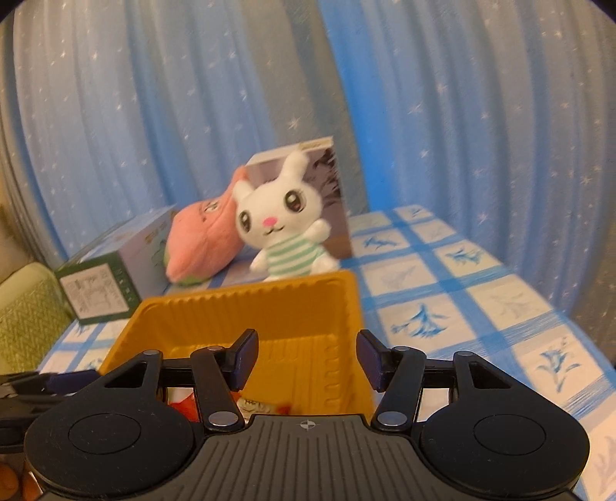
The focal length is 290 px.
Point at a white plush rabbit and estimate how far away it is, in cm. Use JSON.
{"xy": [279, 220], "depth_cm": 36.6}
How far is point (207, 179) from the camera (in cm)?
70.9
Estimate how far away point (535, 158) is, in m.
0.46
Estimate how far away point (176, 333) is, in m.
0.34
